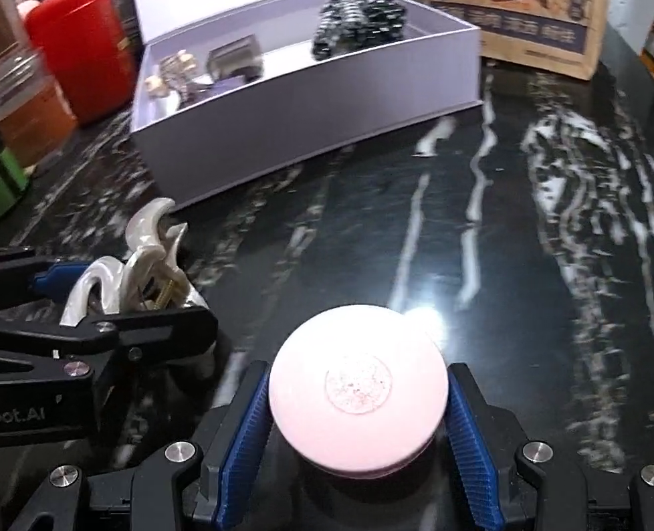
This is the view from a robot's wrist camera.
Between the open lilac box at (301, 121) and the round pink compact at (358, 395), the one that comes first in depth is the round pink compact.
Looking at the black table at (535, 241) and point (289, 204), the camera sits closer to the black table at (535, 241).
A string stretched from the black table at (535, 241) to the open lilac box at (301, 121) would measure 0.145 meters.
Looking through the camera, point (627, 370) is about 0.126 meters away.
